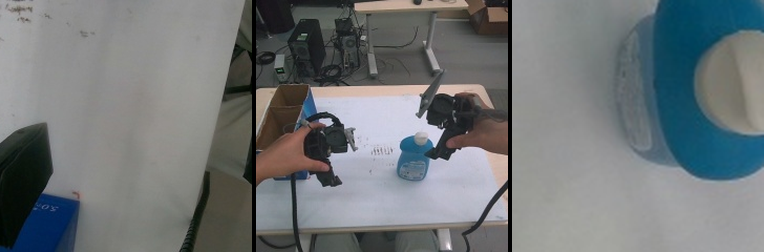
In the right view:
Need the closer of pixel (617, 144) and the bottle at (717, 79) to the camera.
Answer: the bottle at (717, 79)
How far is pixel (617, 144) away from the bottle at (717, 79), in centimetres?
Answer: 19.4 centimetres
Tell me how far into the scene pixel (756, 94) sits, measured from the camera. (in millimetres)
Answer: 137 millimetres
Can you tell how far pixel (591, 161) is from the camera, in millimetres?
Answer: 330 millimetres
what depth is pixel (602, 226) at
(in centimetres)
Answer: 33.2 centimetres
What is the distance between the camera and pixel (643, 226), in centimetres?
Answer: 33.6 centimetres
